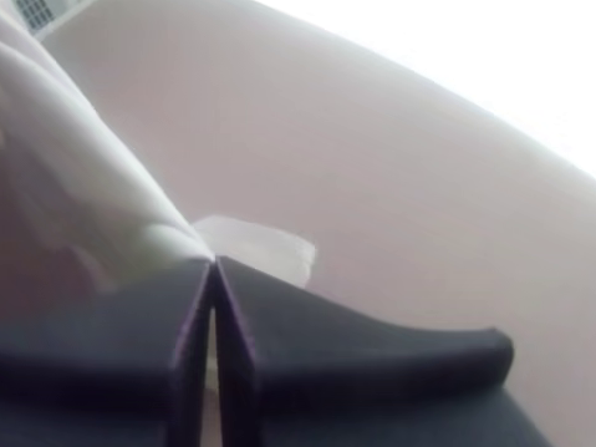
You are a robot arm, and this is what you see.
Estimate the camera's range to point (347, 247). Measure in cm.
about 50.8 centimeters
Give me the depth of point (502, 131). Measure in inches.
about 22.8 inches
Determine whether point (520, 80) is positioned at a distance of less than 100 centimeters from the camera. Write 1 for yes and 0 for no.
1
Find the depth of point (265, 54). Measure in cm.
about 66.4 centimeters
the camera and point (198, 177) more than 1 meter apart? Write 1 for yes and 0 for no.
0
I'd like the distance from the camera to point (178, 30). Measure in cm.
about 70.5 centimeters
